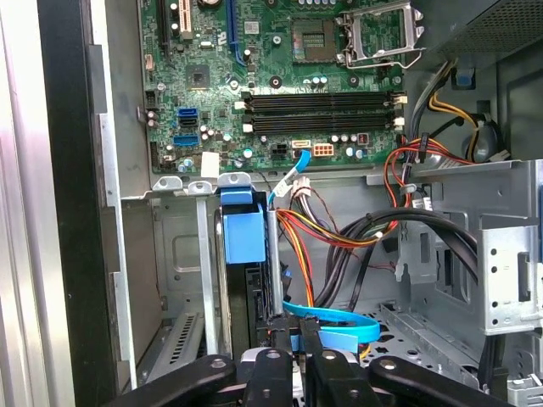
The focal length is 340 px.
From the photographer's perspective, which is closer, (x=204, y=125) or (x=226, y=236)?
(x=226, y=236)

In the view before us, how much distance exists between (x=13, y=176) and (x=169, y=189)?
24.3 centimetres

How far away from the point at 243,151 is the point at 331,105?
0.315 ft

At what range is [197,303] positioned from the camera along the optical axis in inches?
13.27

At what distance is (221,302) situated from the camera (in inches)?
7.41

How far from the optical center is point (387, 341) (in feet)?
0.924

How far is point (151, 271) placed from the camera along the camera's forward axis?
0.307 m

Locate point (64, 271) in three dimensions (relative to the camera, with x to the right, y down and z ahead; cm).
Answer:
(-9.7, 3.0, 15.6)

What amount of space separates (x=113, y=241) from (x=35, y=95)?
0.246 metres

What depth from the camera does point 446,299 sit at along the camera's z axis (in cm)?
28.4

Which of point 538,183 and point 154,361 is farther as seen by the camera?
point 154,361

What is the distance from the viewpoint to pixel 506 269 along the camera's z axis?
19.1cm

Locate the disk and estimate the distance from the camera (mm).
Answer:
(247, 233), 181 mm

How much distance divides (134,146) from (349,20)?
0.233m

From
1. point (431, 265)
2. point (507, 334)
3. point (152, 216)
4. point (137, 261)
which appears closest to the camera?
point (507, 334)

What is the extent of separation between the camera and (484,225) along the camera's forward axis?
9.26 inches

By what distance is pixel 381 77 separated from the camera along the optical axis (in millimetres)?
328

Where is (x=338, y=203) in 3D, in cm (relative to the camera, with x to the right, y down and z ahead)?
(6.8, -0.5, 34.4)
